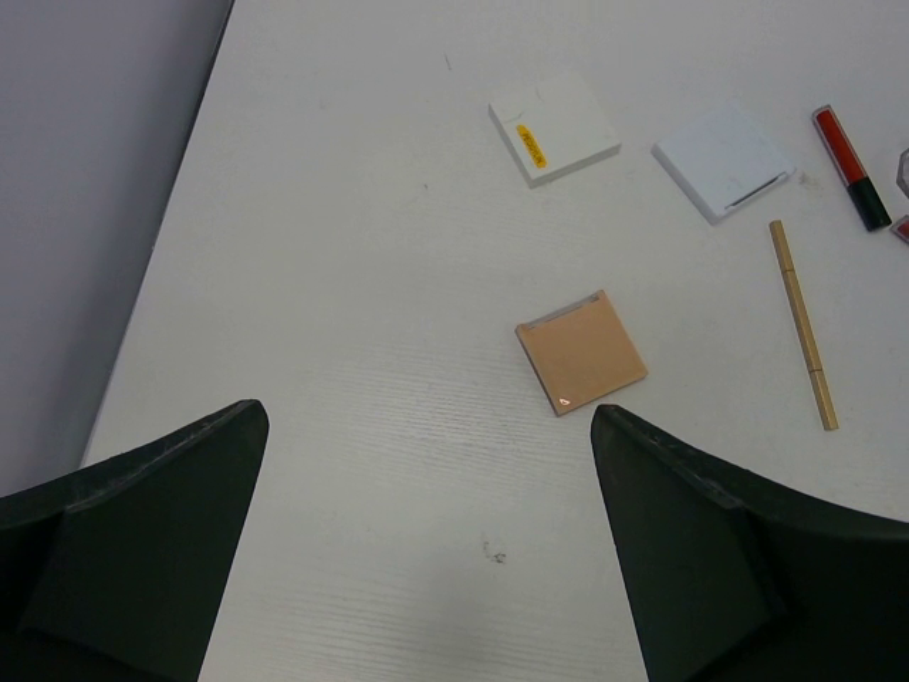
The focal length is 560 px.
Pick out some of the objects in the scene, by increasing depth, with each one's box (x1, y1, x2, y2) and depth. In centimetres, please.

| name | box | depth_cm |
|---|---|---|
| brown square box | [516, 290, 648, 416] | 37.2 |
| wooden stick | [770, 220, 838, 431] | 38.1 |
| red and black tube | [812, 105, 892, 232] | 39.7 |
| white square box | [652, 102, 795, 224] | 40.3 |
| white square box | [489, 74, 621, 188] | 41.4 |

